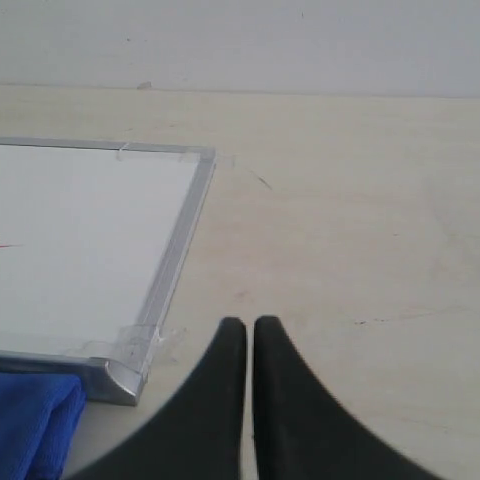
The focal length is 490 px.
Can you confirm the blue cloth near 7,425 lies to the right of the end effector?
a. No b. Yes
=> a
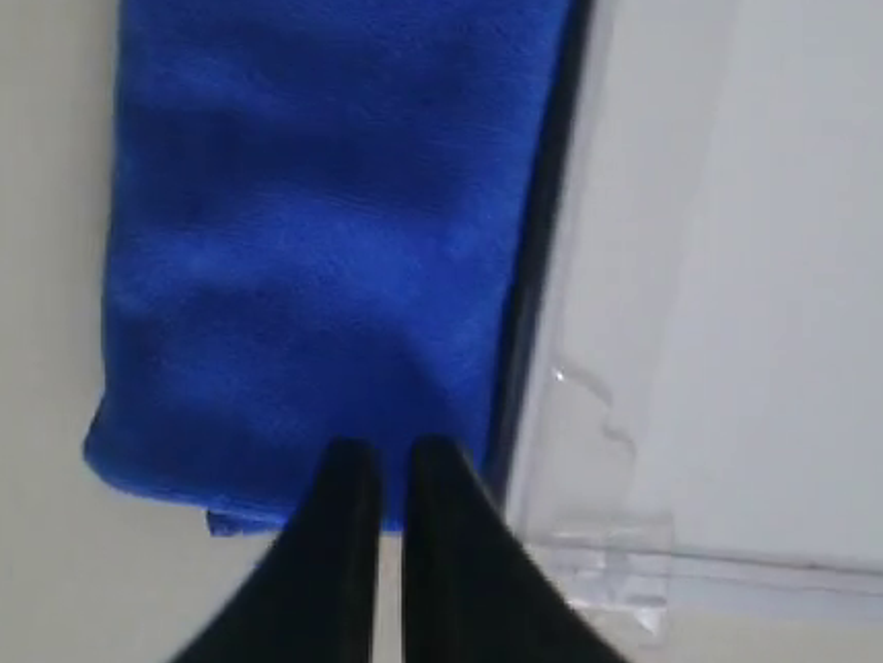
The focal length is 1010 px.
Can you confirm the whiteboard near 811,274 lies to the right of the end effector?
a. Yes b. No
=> a
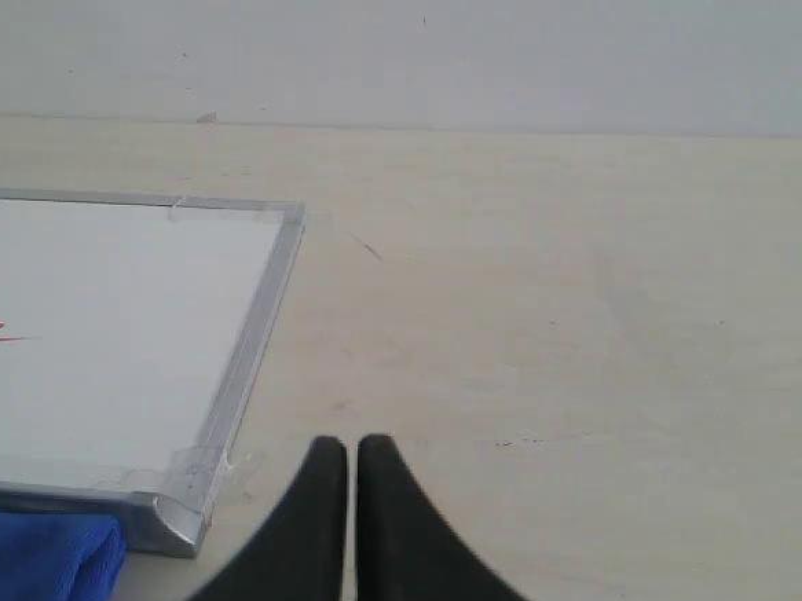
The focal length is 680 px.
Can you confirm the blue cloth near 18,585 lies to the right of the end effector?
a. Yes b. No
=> b
